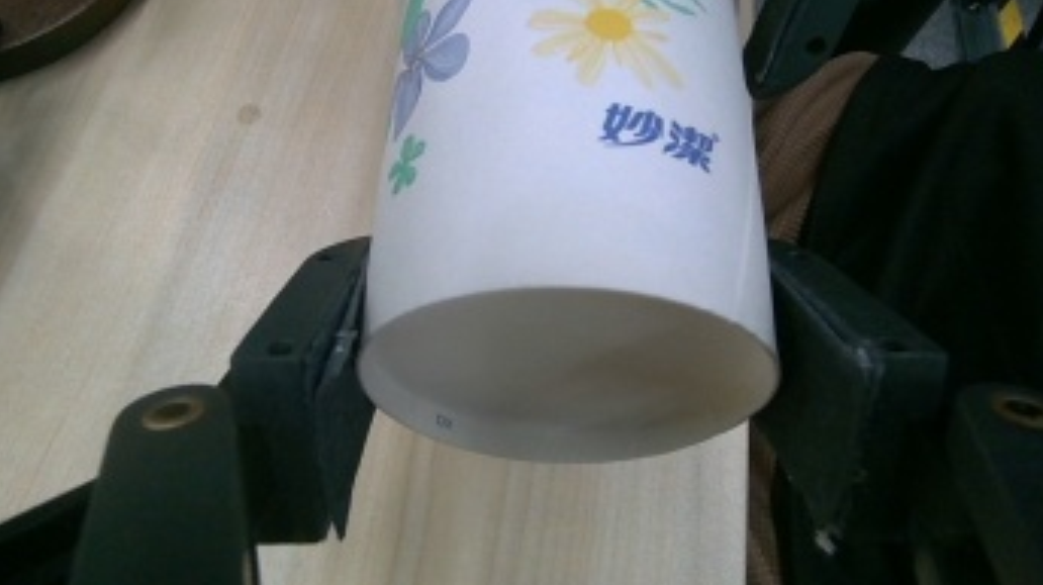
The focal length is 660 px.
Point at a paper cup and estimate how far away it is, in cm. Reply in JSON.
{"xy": [571, 340], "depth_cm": 6.8}
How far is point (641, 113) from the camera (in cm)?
6.8
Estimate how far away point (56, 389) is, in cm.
14.7
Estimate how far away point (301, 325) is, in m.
0.07
